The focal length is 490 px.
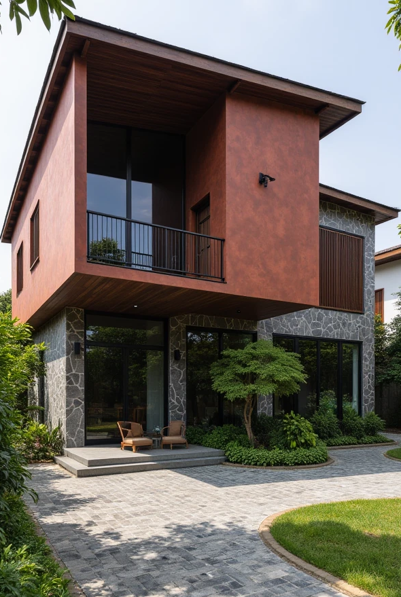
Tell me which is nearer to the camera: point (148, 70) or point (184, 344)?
point (148, 70)

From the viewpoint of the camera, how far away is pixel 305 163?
11.7 meters

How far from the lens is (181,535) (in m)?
6.07

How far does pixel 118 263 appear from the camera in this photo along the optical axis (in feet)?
36.4

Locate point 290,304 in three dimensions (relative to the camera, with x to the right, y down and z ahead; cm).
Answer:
(216, 14, 1182)

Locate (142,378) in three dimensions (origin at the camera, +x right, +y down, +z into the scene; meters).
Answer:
(-1.50, 2.07, 12.91)

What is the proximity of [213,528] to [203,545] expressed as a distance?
0.66 metres

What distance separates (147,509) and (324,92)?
376 inches

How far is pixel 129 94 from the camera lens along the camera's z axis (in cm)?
1079

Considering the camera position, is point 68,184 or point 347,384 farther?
point 347,384

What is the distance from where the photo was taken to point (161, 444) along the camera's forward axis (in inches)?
474

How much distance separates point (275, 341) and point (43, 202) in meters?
7.70

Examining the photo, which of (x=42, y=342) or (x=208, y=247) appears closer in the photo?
(x=208, y=247)

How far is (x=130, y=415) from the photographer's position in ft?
41.6

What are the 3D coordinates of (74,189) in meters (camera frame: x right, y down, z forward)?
(-2.26, -1.96, 8.87)

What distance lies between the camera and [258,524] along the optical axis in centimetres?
652

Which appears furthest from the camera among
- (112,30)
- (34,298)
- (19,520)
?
(34,298)

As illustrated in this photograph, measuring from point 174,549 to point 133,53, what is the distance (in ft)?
27.1

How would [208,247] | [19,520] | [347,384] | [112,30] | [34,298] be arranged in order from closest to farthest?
1. [19,520]
2. [112,30]
3. [208,247]
4. [34,298]
5. [347,384]

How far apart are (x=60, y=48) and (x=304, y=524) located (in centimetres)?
879

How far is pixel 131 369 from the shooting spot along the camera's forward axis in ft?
41.8

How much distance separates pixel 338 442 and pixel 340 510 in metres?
7.79

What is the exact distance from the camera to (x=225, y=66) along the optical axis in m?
9.98
